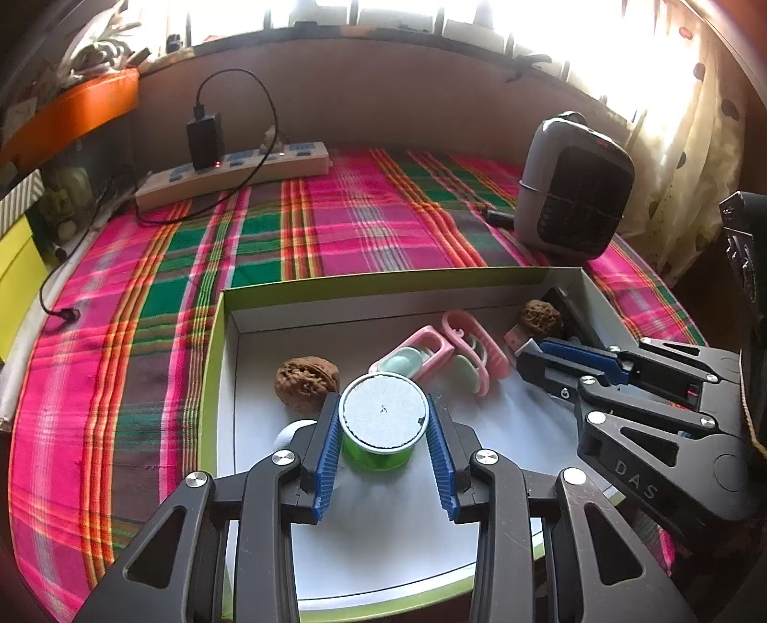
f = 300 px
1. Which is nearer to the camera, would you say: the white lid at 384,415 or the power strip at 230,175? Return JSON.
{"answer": "white lid"}
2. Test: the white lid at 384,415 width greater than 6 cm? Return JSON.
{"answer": false}
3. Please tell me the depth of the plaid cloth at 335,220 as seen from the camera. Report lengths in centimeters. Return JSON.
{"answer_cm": 24.9}
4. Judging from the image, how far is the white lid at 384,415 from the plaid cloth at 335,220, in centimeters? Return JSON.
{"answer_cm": 19.6}
